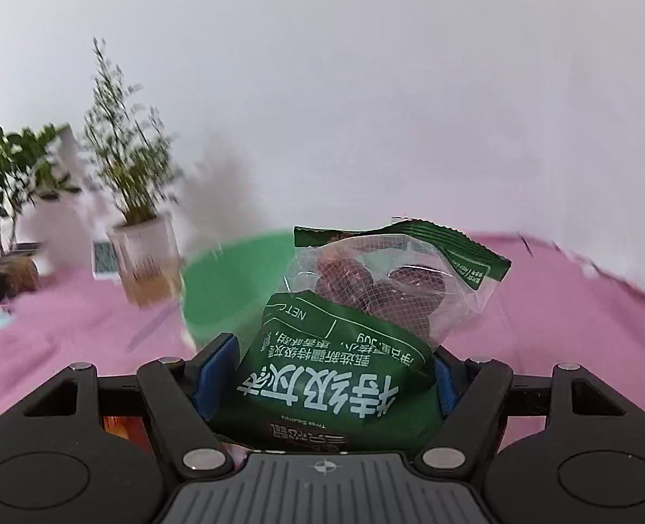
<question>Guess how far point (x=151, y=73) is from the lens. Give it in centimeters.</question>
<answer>I'd estimate 57.7 cm.</answer>
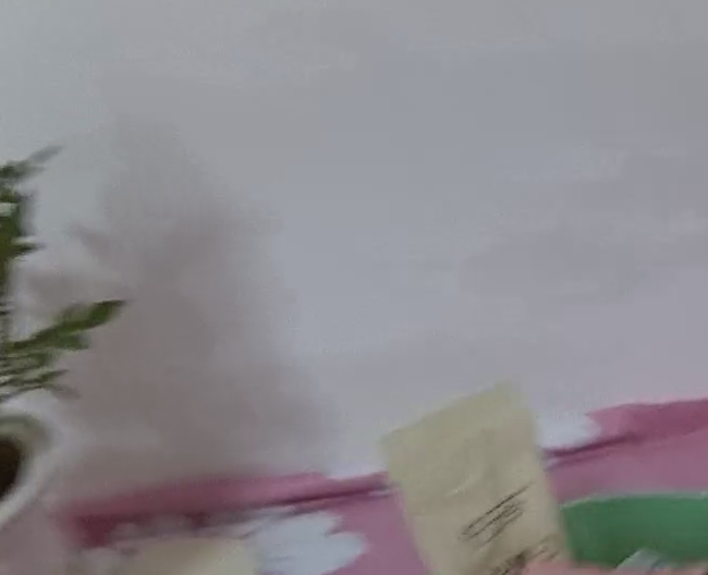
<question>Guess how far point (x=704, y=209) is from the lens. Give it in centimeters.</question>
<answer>I'd estimate 43.9 cm.</answer>
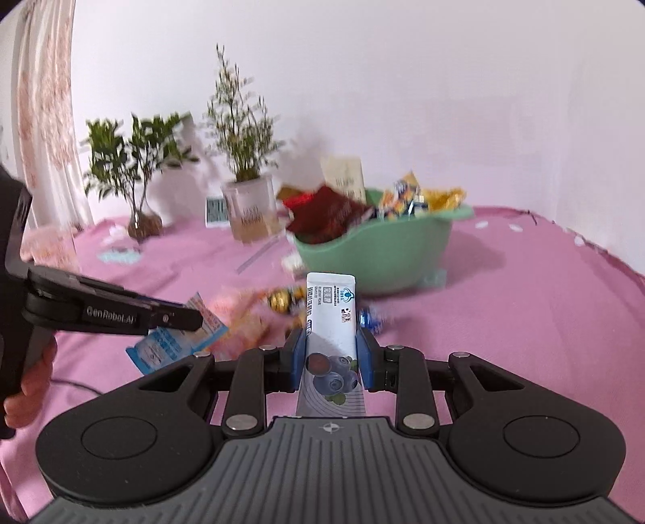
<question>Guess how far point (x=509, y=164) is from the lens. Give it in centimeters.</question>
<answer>I'd estimate 51.0 cm.</answer>
